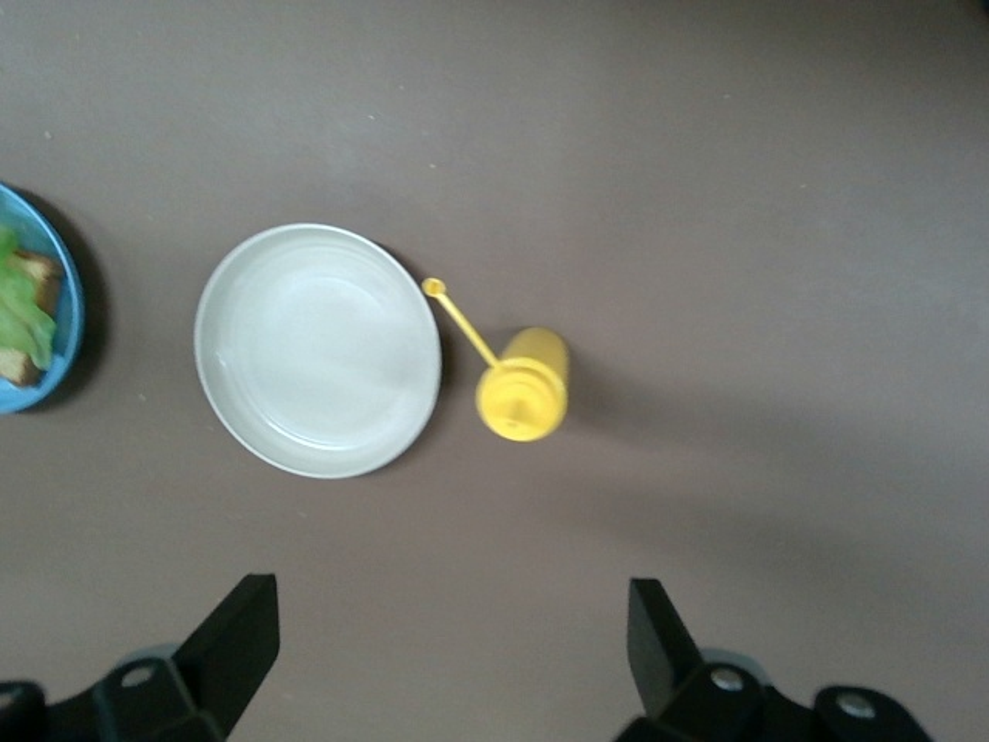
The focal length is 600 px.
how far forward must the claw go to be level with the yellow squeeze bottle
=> 0.156 m.
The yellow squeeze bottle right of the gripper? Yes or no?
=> Yes.
